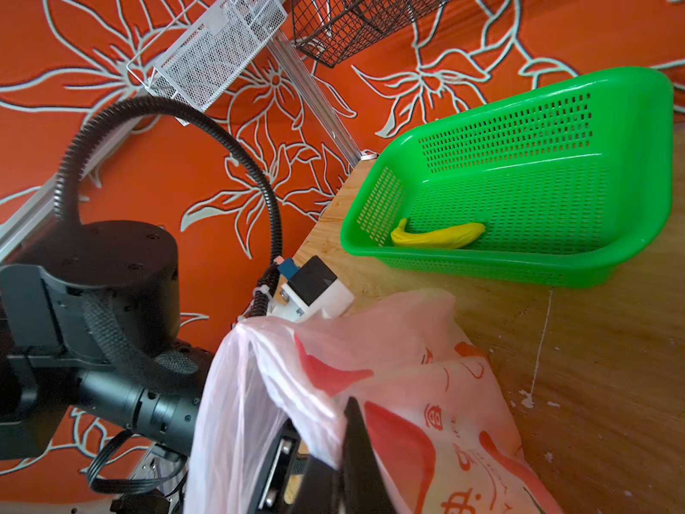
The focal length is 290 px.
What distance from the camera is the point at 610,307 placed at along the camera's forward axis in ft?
0.97

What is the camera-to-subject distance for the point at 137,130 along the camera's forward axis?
545mm

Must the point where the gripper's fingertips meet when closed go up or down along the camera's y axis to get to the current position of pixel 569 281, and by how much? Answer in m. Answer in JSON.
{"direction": "up", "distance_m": 0.024}

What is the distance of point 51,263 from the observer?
144 millimetres

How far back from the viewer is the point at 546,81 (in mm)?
422

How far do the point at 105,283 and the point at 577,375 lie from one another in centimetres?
38.2

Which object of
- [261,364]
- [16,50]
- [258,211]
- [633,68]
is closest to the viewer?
[261,364]

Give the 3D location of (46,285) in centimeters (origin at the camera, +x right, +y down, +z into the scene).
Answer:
(-14.9, 1.4, 14.5)

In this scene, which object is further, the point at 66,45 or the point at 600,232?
the point at 66,45

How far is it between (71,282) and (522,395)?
373 millimetres

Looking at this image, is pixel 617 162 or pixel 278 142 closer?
pixel 617 162

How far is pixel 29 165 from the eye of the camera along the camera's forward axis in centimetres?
46.6

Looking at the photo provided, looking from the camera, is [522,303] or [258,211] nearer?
[522,303]

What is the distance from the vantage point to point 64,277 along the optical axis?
0.461ft

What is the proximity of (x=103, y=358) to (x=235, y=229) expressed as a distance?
0.55 meters

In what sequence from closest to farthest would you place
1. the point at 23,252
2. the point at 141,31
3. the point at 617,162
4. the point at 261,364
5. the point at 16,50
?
the point at 261,364, the point at 23,252, the point at 617,162, the point at 16,50, the point at 141,31

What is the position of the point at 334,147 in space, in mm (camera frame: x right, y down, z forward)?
(-23, -293, 818)

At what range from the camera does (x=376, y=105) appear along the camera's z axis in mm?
658

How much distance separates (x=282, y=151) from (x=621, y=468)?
741 mm

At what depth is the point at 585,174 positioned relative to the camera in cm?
37.8

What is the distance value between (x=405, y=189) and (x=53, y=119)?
623 mm

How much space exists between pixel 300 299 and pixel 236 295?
1.851ft

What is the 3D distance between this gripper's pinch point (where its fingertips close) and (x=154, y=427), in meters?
0.15

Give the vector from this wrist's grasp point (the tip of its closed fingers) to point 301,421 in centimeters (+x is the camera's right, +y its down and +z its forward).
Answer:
(-1.0, -0.3, -1.1)

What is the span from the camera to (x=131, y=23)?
512 mm

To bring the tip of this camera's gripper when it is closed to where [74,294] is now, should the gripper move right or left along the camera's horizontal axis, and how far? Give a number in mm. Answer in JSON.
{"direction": "left", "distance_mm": 131}

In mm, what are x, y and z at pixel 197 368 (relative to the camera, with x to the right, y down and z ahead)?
(-95, 68, 191)
